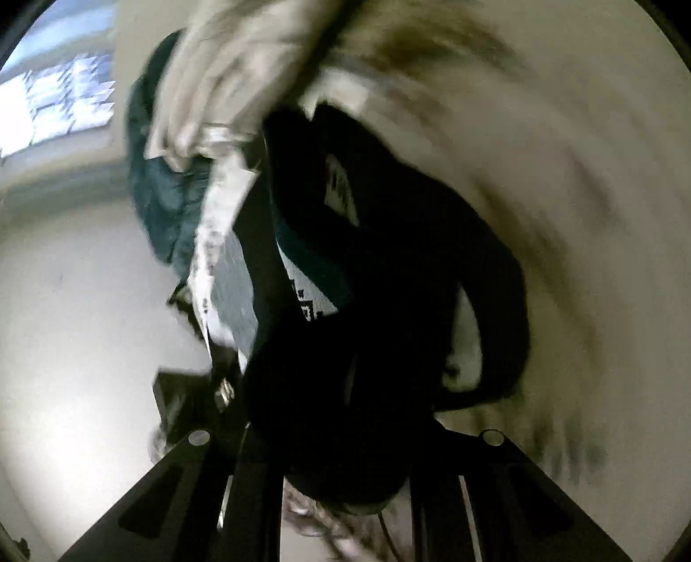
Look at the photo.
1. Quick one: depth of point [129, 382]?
1.26m
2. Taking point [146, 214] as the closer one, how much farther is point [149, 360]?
0.80m
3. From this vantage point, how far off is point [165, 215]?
0.59m
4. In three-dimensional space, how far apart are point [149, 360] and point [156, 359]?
0.05m
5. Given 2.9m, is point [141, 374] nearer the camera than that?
yes
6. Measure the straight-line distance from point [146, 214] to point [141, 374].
1.30m
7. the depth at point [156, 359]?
1.48m
